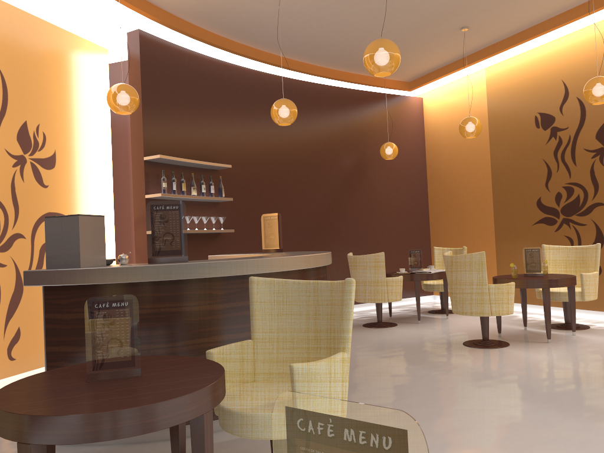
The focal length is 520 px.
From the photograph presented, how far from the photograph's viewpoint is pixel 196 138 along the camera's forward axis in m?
6.89

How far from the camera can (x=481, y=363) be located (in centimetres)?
484

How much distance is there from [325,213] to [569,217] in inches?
141

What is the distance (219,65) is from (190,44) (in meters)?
0.52

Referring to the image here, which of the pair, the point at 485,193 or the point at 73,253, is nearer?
the point at 73,253

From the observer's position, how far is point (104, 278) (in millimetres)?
3175

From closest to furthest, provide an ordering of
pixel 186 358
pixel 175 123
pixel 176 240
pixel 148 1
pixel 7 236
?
pixel 186 358 < pixel 176 240 < pixel 7 236 < pixel 148 1 < pixel 175 123

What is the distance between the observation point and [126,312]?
2.14 m

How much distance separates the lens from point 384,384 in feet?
14.1

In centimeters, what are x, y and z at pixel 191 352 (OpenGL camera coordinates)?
(-69, -79, -330)

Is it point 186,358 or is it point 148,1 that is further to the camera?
point 148,1

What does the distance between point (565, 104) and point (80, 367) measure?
7134 millimetres

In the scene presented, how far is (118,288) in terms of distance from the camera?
3.22 metres

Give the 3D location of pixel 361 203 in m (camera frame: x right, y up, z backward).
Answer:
(1.03, 0.40, -9.01)

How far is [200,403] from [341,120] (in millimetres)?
7466

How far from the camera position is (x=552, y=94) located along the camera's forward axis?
7422 millimetres

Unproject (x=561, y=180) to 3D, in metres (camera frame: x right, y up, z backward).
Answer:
(3.63, 0.65, -7.33)

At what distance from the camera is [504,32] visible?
735cm

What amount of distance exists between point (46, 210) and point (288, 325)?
3.99 meters

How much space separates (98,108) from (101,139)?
1.25ft

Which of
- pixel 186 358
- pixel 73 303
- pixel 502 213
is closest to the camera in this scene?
pixel 186 358

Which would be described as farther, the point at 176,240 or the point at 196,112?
the point at 196,112

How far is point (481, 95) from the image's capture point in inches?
338
